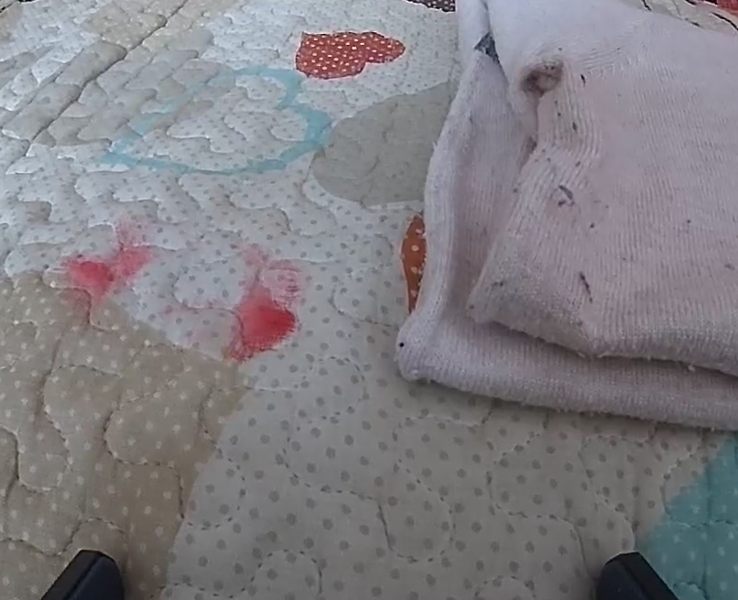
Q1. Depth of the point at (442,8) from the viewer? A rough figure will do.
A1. 31 cm

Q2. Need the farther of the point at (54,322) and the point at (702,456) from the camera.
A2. The point at (54,322)

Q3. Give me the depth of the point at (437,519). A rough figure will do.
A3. 11 cm

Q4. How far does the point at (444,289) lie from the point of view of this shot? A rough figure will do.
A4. 12 cm

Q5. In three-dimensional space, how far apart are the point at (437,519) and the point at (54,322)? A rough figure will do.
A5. 11 cm

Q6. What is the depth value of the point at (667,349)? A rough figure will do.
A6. 11 cm

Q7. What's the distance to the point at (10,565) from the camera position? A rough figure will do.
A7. 9 cm

